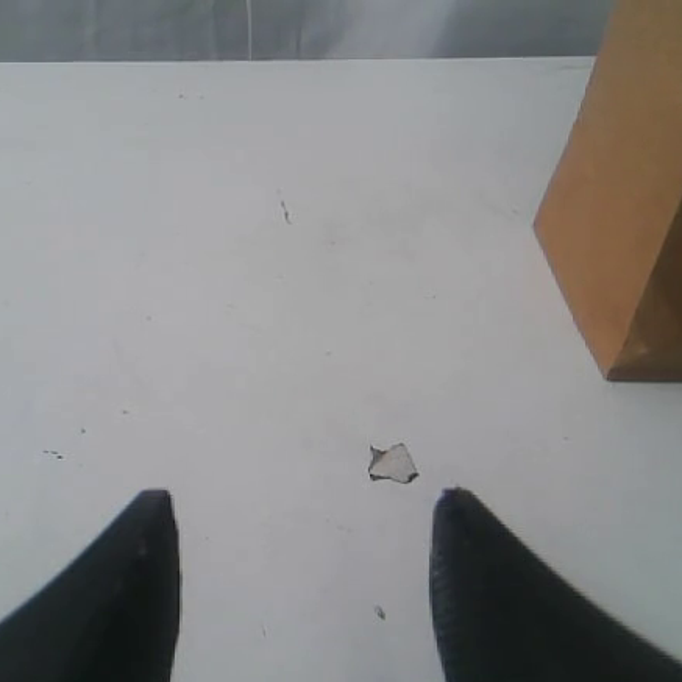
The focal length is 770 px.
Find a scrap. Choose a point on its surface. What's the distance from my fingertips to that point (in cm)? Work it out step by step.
Where the fingertips would meet: at (305, 544), depth ≈ 12.0 cm
Scrap: at (392, 462), depth ≈ 34.1 cm
Forward = object depth − fingertip depth = 34.1 − 12.0 = 22.1 cm
Right of the fingertips ≈ 4.1 cm
Down from the fingertips ≈ 2.3 cm
Total distance = √(forward² + right² + down²) = √(22.1² + 4.1² + 2.3²) = 22.6 cm
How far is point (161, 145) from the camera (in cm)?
57.7
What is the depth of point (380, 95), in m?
0.662
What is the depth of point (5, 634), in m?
0.079
